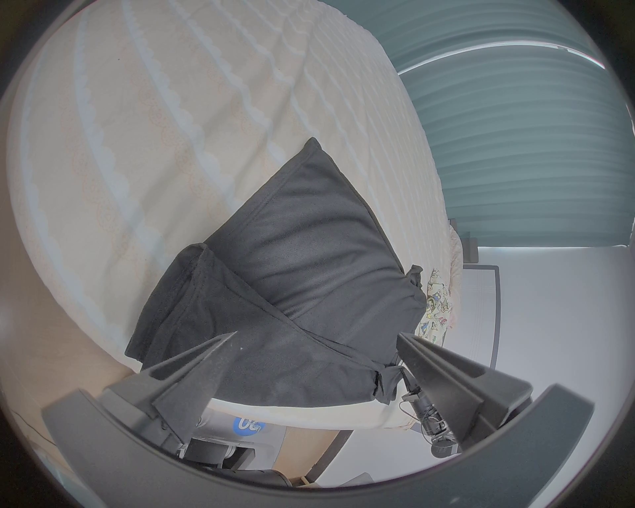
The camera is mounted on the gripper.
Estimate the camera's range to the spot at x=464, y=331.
Maybe 1052 millimeters.
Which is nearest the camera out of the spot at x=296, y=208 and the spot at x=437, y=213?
That would be the spot at x=296, y=208.
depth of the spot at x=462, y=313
The spot at x=462, y=313 sits about 1147 millimeters away.
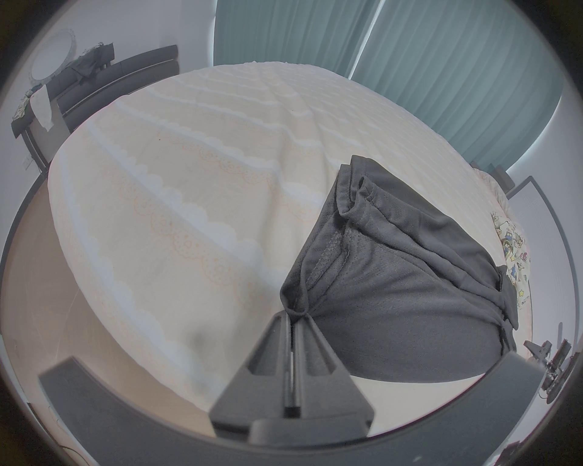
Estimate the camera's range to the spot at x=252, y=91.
Maybe 249 millimeters.
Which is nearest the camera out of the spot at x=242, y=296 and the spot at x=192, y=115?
That would be the spot at x=242, y=296.
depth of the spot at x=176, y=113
The spot at x=176, y=113 sits about 169 millimeters away.
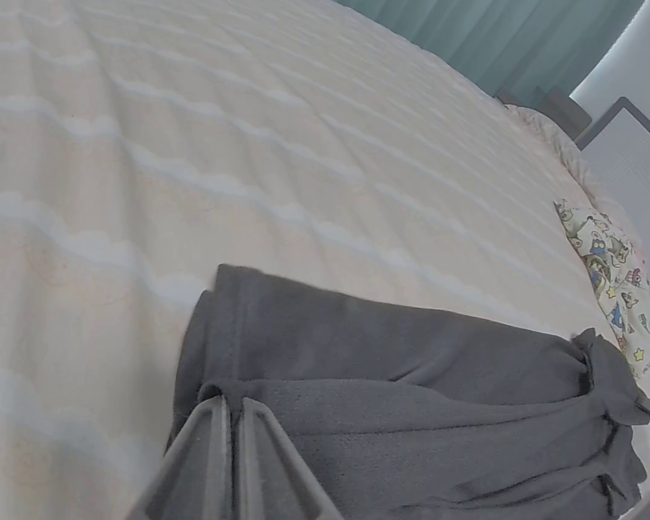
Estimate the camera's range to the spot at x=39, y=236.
Maybe 105 millimeters.
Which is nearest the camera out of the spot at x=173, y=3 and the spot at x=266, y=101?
That would be the spot at x=266, y=101.
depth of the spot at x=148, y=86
The spot at x=148, y=86 sits about 200 millimeters away.
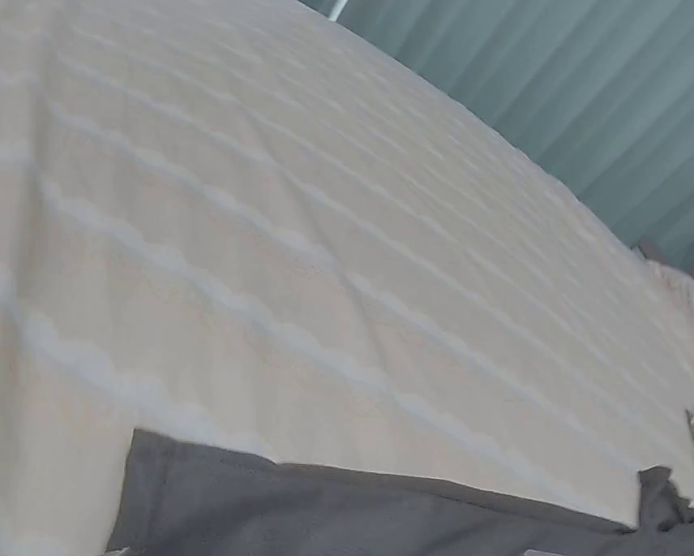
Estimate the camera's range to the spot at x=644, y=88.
Maybe 1246 millimeters.
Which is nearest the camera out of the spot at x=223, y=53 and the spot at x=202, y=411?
That would be the spot at x=202, y=411.
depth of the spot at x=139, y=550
The spot at x=139, y=550 sits about 113 millimeters away.
